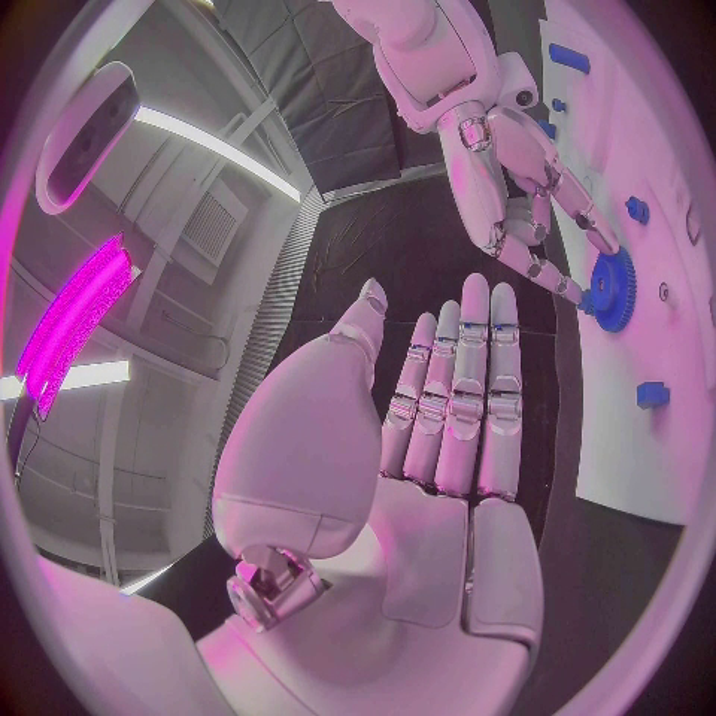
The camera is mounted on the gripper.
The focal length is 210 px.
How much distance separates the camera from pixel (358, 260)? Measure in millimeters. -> 1097 mm
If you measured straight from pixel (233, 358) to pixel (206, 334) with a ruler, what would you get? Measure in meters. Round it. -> 0.38 m
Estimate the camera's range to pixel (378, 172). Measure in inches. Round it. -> 46 in
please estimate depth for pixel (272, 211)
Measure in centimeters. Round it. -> 203 cm
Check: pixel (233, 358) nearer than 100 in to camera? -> yes
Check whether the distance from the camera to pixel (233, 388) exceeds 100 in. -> no
